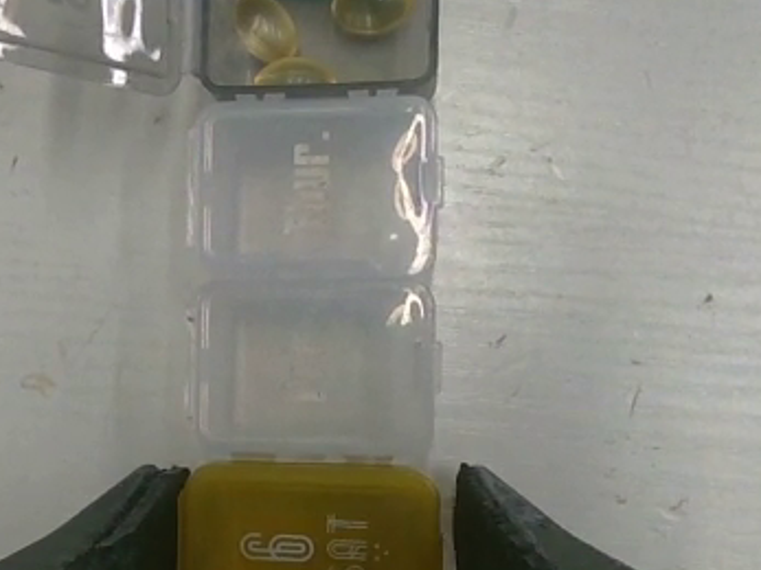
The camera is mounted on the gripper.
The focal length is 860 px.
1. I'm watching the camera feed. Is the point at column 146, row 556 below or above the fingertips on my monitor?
below
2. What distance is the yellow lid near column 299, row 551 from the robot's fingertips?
0.021 m
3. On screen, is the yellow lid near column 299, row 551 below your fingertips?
yes
